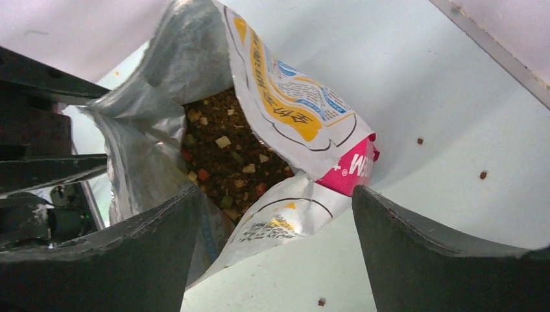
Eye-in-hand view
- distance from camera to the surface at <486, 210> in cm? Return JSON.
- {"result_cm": 37.4}
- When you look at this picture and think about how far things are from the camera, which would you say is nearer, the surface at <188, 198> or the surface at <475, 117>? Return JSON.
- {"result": "surface at <188, 198>"}
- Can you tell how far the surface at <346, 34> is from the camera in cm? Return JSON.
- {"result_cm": 47.9}
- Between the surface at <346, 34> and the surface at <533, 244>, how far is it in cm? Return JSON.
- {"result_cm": 40.4}
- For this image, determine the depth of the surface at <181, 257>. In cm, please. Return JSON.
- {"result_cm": 11.7}
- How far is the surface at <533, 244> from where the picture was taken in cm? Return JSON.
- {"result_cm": 35.4}
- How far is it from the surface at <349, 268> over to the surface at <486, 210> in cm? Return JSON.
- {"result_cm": 20.2}
